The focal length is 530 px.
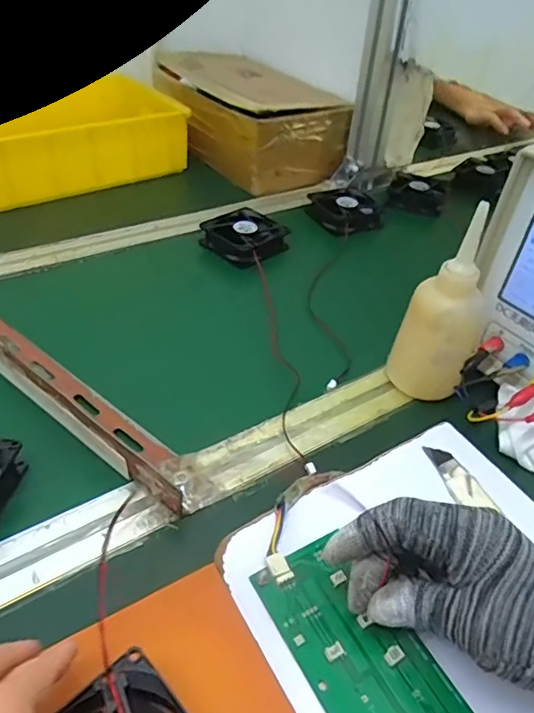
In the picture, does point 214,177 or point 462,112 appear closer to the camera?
point 214,177

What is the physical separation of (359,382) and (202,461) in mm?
160

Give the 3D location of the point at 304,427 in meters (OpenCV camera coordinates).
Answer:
(0.030, 0.056, 0.423)

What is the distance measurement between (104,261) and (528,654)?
0.53 meters

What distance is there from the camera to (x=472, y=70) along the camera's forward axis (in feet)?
1.99

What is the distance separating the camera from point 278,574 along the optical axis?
0.31 meters

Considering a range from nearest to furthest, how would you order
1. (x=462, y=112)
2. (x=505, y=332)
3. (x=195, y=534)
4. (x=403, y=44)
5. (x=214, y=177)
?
(x=195, y=534) → (x=505, y=332) → (x=403, y=44) → (x=214, y=177) → (x=462, y=112)

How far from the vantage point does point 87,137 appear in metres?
0.67

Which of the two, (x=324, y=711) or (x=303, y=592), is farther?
(x=303, y=592)

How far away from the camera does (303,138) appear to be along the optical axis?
71.9 cm

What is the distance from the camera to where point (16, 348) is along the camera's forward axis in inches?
18.32

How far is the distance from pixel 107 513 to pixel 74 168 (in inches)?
19.09

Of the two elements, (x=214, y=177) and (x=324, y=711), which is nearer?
(x=324, y=711)

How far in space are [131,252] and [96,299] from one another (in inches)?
2.81

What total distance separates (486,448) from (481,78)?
0.43 m

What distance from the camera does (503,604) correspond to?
0.24m

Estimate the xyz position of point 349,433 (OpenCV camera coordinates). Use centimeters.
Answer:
(6.6, 6.1, 42.4)

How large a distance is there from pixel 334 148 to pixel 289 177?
0.09 m

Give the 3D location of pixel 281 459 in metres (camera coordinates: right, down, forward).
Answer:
(0.011, 0.077, 0.398)

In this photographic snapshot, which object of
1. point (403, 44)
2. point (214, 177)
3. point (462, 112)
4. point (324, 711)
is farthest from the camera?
point (462, 112)

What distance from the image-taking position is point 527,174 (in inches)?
15.11

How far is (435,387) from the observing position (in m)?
0.44

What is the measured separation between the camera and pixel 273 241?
624 millimetres
